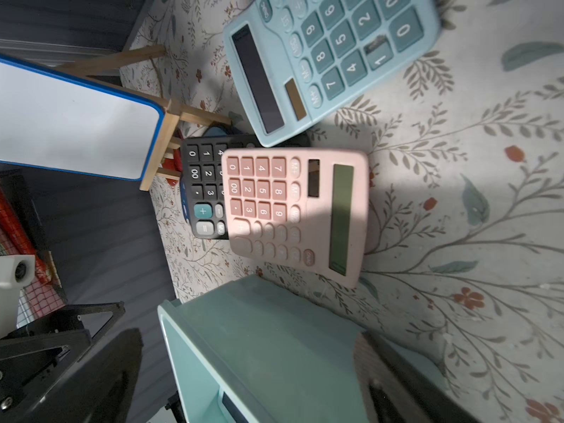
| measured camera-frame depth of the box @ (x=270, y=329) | 249 millimeters |
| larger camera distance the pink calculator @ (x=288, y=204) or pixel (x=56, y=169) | pixel (x=56, y=169) |
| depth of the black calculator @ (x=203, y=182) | 270 millimeters |
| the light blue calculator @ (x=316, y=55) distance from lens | 191 millimeters |
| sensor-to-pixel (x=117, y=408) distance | 75 millimeters |
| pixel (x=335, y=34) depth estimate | 179 millimeters |
